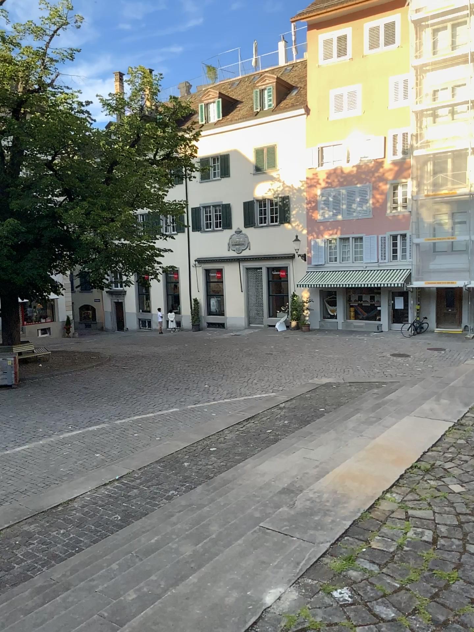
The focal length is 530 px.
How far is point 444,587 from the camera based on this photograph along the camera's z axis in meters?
1.99

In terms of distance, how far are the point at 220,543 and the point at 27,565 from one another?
2171 mm

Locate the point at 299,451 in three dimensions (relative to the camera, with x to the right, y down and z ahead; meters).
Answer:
(0.52, 1.18, 4.34)

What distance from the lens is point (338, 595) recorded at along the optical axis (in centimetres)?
192

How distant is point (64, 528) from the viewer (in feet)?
15.6

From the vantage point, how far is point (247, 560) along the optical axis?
2.17 meters

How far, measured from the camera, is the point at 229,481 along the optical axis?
419 centimetres

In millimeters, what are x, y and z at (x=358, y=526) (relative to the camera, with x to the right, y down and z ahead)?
(564, 1001, 2428)

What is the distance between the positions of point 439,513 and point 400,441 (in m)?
0.88

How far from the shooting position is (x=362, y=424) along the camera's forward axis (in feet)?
14.4

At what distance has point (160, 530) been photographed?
11.0ft

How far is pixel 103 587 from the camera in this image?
2.49 meters

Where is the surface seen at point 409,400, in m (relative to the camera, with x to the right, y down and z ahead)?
(1.51, 0.79, 4.55)

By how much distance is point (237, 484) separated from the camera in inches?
154
